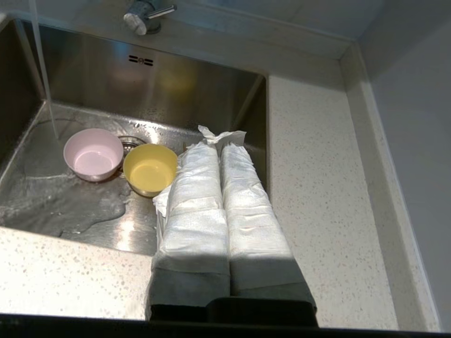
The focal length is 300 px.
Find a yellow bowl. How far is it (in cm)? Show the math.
Position in the image: (151, 161)
Endpoints: (131, 186), (169, 149)
Size in the image = sqrt((169 - 131)^2 + (186 - 149)^2) = 53 px
Real size: about 11.5 cm
Depth = focal length * real size / size in the image = 300 * 11.5 / 53 = 65.1 cm
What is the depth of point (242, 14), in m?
0.604
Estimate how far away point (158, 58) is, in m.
0.601
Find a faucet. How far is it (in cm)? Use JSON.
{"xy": [140, 15], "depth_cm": 51.8}
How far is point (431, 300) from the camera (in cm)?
34.9
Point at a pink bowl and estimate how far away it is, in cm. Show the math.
Position in the image: (92, 153)
Endpoints: (69, 138), (116, 168)
Size in the image = sqrt((116 - 69)^2 + (168 - 138)^2) = 56 px
Real size: about 12.0 cm
Depth = focal length * real size / size in the image = 300 * 12.0 / 56 = 64.3 cm
